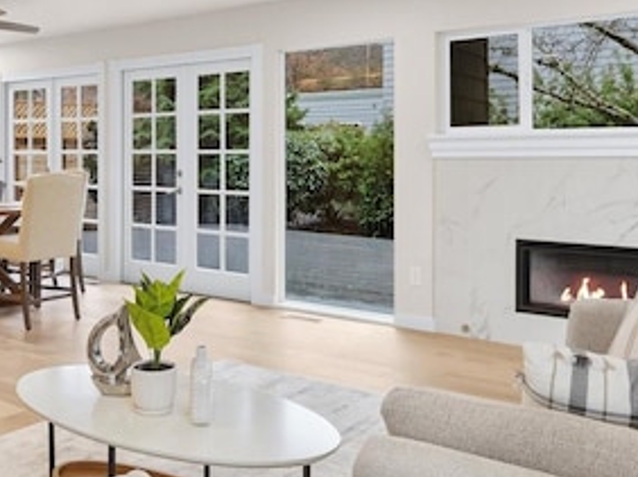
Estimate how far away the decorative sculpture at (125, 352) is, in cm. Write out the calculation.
Edges: (104, 315), (124, 396)
True size ≈ 26.6 cm
Size in pixels = √((124 − 104)² + (396 − 315)²) = 83 px
Focal length ≈ 760 px
Distance from the camera = focal length × true size ÷ size in pixels = 760 × 26.6 ÷ 83 = 243.6 cm
